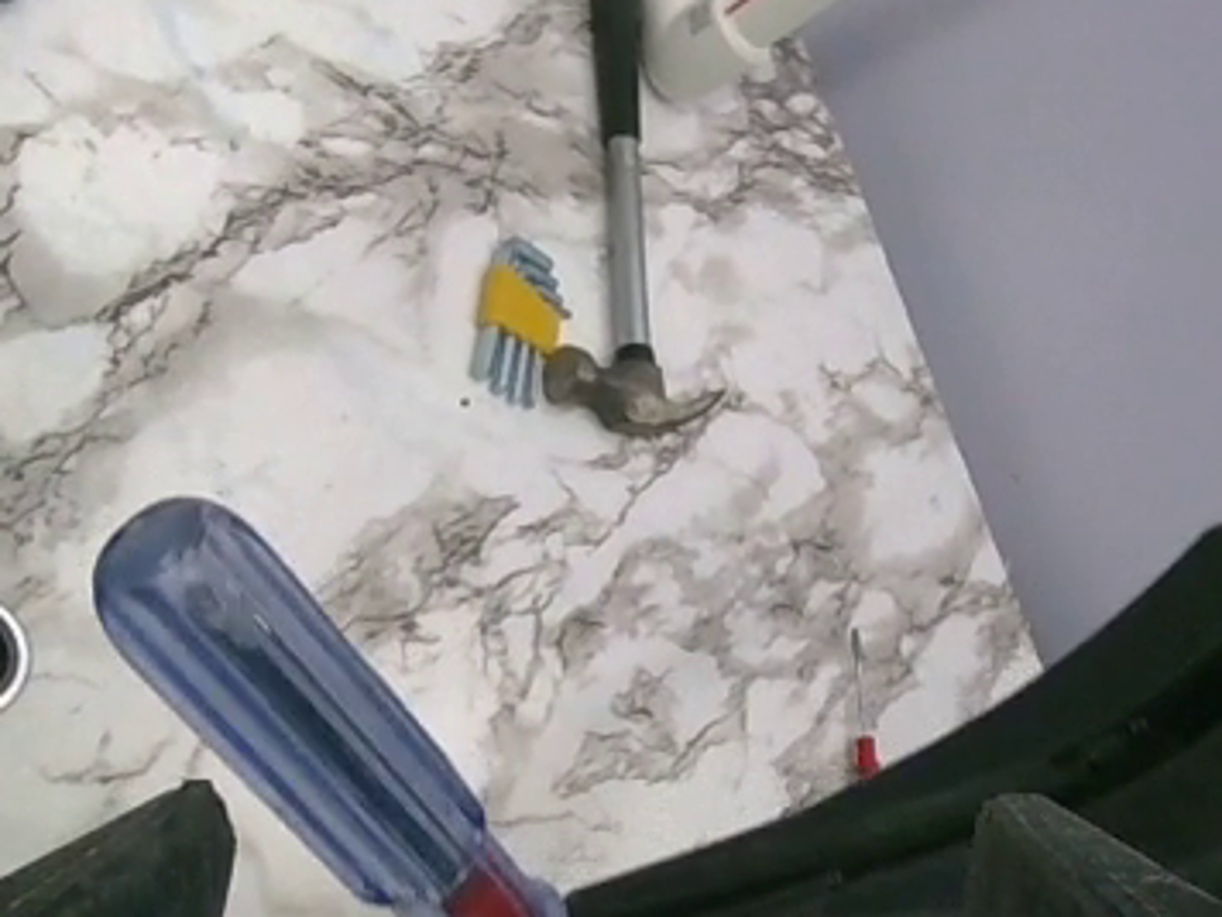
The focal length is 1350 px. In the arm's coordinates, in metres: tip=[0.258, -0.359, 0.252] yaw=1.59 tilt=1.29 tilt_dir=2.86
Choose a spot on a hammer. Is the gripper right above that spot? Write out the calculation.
Hammer: at (626, 166)
Where the gripper would land: (445, 853)
Offset right in the picture ≈ 0.209 m
Offset up in the picture ≈ 0.304 m
Picture right, in the arm's axes = (cos(yaw), sin(yaw)) = (cos(1.59), sin(1.59)) = (-0.019, 1.000)
Picture up, in the arm's axes = (-sin(yaw), cos(yaw)) = (-1.000, -0.019)
Move = offset right * picture right + offset up * picture up = 0.209 * (-0.019, 1.000) + 0.304 * (-1.000, -0.019) = (-0.308, 0.203) m
Goal = tip + move = (0.258, -0.359) + (-0.308, 0.203) = (-0.050, -0.156) m
Distance to move = sqrt((-0.308)^2 + 0.203^2) = 0.369 m
Lined up (within 0.02 m)? 0.369 >= 0.02, so no
